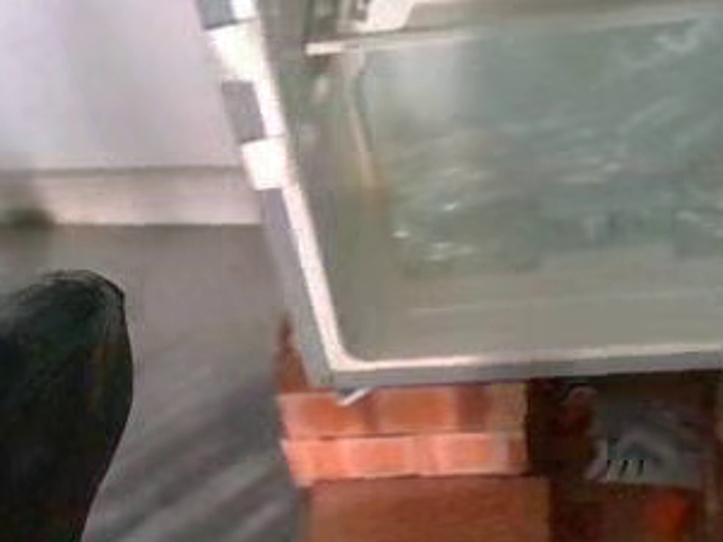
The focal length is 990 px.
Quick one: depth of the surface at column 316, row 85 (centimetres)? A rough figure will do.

64 centimetres

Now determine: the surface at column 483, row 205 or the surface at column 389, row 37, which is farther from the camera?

The surface at column 483, row 205

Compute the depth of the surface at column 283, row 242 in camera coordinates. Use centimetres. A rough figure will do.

64 centimetres

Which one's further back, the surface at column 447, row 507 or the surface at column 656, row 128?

The surface at column 447, row 507

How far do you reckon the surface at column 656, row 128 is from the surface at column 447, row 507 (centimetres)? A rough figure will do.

36 centimetres

